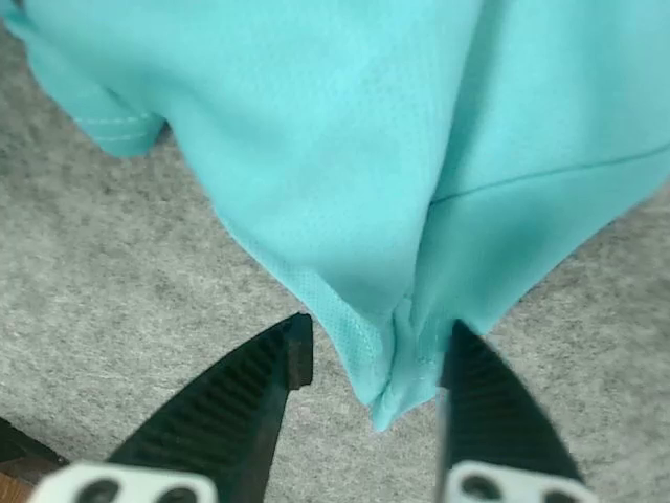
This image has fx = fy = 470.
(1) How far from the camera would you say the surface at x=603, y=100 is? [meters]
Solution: roughly 0.10 meters
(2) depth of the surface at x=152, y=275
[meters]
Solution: roughly 0.15 meters
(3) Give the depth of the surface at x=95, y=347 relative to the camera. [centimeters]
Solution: roughly 17 centimeters
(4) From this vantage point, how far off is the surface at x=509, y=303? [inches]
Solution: roughly 5 inches
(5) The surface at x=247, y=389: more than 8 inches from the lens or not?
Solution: no
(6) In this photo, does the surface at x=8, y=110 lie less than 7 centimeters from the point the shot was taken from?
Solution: no
